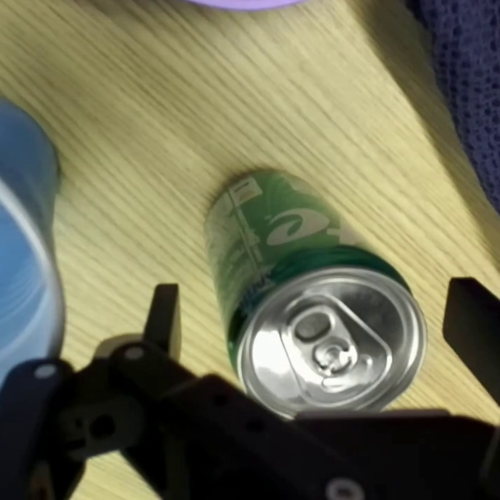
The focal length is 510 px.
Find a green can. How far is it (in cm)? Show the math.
Position in the image: (323, 318)
Endpoints: (236, 369), (360, 243)
Apparent span = sqrt((360 - 236)^2 + (369 - 243)^2) = 177 px
Actual span: about 4.9 cm
Depth = focal length * actual span / apparent span = 510 * 4.9 / 177 = 14.1 cm
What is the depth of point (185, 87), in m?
0.209
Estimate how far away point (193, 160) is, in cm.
22.2
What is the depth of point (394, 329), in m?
0.140
